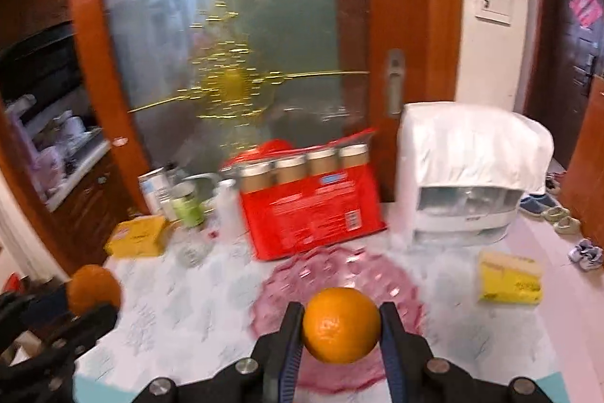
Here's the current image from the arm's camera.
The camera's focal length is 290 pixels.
What does the orange near <341, 319> measure across?
(A) 15.7 cm
(B) 8.8 cm
(C) 4.9 cm
(D) 2.7 cm
(D)
In terms of distance to the camera, which is greater: the white appliance near <468, 162> or the orange near <341, 319>?
(A) the white appliance
(B) the orange
(A)
